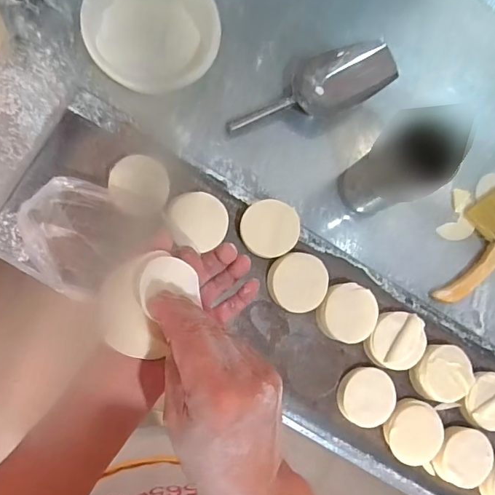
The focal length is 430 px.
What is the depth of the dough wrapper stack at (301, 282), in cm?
65.2
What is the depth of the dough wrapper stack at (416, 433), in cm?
66.2
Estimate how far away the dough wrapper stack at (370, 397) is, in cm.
66.8
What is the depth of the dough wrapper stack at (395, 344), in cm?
67.0
